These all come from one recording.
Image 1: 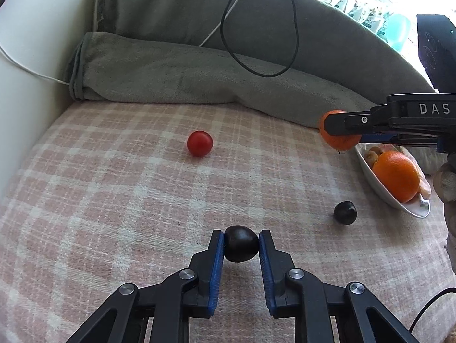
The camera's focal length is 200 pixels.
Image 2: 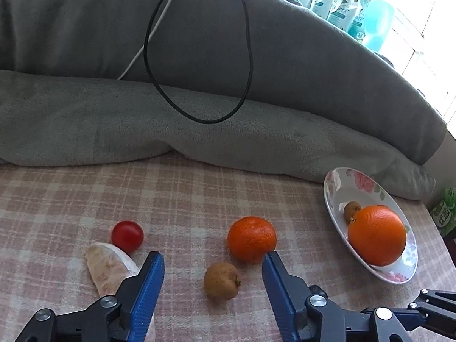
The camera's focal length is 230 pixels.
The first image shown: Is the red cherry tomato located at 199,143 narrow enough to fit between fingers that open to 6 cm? yes
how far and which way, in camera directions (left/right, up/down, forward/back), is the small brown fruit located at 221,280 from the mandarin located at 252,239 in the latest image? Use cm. 2.4 cm left, 2.5 cm down, 2.2 cm back
